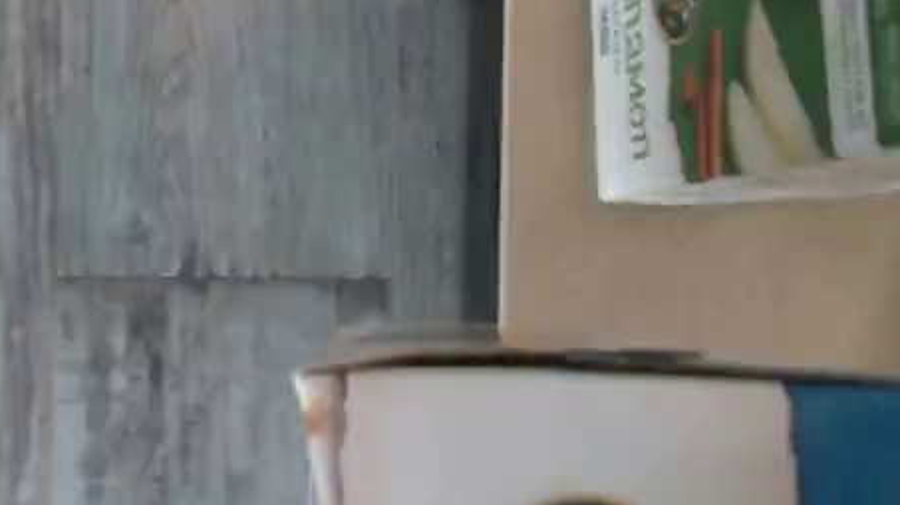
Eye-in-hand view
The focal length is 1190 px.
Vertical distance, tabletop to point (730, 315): 0 millimeters
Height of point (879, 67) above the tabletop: 174 millimeters
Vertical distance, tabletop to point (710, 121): 99 millimeters
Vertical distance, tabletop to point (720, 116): 104 millimeters
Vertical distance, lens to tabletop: 396 millimeters
